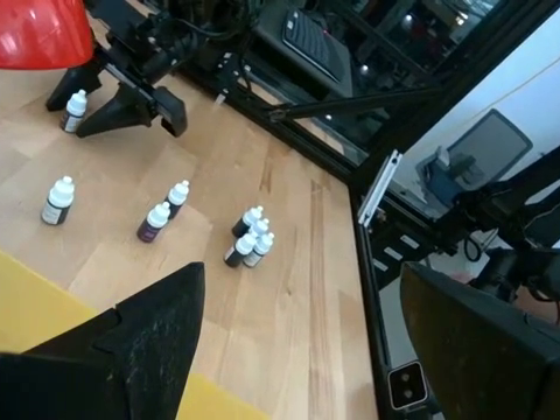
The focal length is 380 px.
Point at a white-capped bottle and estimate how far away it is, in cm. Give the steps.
Position in the image: (265, 243)
Edges: (248, 265), (272, 233)
Apparent span = √((272 − 248)² + (265 − 233)²) = 40 px
Physical span ≈ 4.5 cm
Depth = focal length × physical span ÷ apparent span = 380 × 4.5 ÷ 40 = 42.8 cm
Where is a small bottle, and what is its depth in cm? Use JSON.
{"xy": [155, 221], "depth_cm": 34.9}
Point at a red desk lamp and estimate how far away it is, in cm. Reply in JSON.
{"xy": [0, 34], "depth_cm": 17.1}
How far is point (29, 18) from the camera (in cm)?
17.8
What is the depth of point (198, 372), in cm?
30.7
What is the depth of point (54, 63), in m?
0.192
